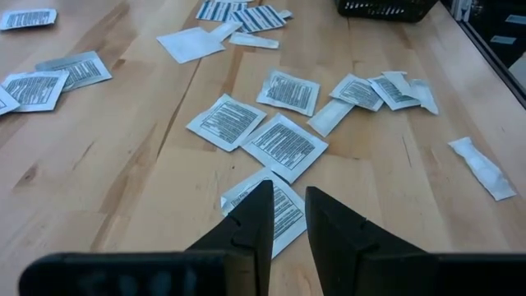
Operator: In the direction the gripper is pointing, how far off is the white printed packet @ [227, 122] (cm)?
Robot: 13.3
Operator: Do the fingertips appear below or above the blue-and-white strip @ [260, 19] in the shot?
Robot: Below.
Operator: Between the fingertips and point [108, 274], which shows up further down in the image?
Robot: Point [108, 274].
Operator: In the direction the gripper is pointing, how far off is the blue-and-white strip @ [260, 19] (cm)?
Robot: 30.7
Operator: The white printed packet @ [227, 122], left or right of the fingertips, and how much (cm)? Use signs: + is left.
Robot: +4.4
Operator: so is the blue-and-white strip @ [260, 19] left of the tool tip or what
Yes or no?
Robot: Yes.
